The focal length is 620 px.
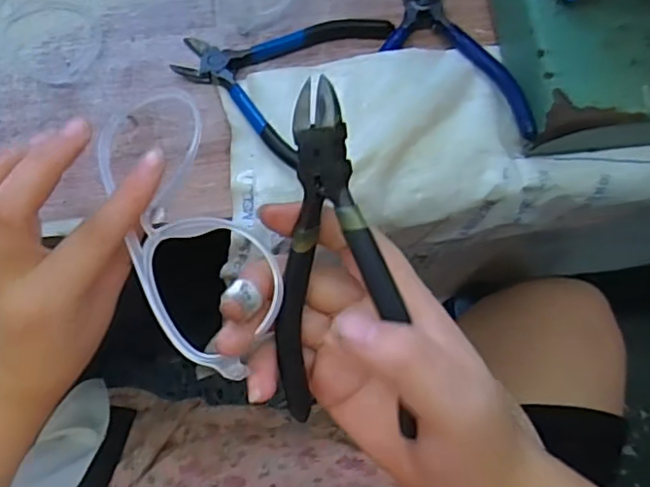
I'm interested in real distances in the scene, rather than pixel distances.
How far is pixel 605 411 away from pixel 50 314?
48.4 centimetres

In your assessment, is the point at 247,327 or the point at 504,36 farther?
the point at 504,36

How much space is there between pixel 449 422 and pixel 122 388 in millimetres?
419

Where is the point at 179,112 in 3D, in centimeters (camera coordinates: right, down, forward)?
(-8.6, -7.7, 35.1)

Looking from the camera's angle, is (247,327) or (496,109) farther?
(496,109)

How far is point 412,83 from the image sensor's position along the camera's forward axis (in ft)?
1.18

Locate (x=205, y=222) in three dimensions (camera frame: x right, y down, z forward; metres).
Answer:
(-0.050, -0.009, 0.249)

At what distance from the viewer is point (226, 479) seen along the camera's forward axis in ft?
1.43

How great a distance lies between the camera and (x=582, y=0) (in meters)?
0.35

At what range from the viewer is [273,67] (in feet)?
1.20

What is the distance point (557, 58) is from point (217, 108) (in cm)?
18.2

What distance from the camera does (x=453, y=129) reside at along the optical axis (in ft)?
1.19

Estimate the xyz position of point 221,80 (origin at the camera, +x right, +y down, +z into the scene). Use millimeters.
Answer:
(-60, -93, 346)

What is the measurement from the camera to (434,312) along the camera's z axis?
0.23 meters

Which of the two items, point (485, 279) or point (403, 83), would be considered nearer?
point (403, 83)

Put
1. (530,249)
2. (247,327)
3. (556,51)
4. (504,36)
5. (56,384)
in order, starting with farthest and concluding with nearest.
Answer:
1. (530,249)
2. (504,36)
3. (556,51)
4. (56,384)
5. (247,327)

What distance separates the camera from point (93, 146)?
33.9 cm

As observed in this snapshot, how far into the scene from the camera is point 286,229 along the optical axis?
0.23 metres

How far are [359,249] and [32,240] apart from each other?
0.413 ft

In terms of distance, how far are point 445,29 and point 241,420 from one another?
0.40 m

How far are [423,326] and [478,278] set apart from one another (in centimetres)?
48.3

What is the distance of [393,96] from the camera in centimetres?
35.7

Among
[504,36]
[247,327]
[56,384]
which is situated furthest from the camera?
[504,36]
